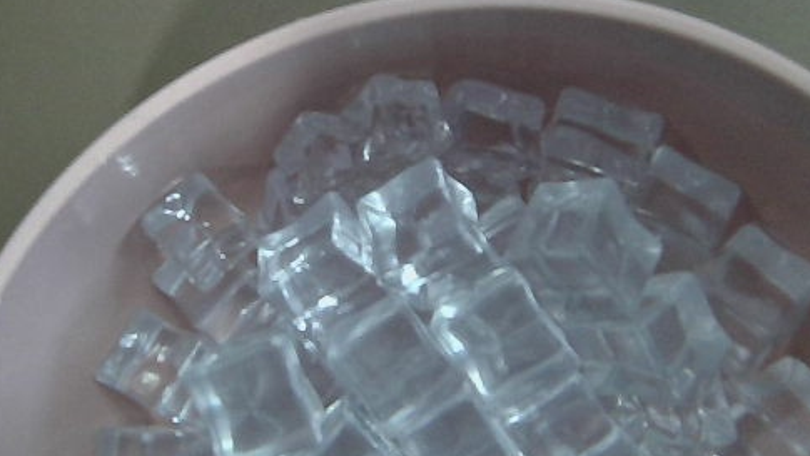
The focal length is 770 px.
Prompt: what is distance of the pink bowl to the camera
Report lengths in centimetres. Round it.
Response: 16

